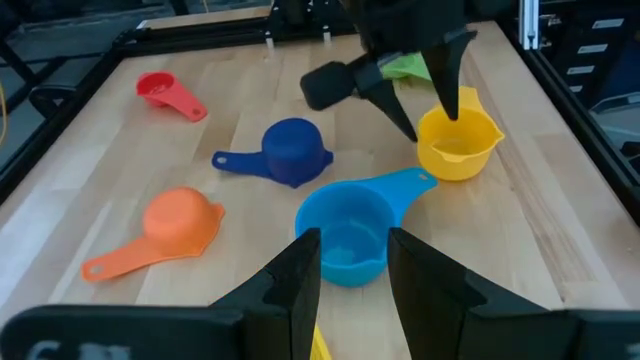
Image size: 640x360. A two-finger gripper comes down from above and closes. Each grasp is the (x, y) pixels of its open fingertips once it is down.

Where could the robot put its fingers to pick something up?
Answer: [[140, 114], [190, 87]]

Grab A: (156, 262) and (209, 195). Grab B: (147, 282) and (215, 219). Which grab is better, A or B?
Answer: A

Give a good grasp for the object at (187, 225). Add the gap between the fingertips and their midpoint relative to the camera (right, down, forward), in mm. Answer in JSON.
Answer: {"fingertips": [[144, 254], [218, 201]], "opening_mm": 90, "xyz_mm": [-148, 46, 344]}

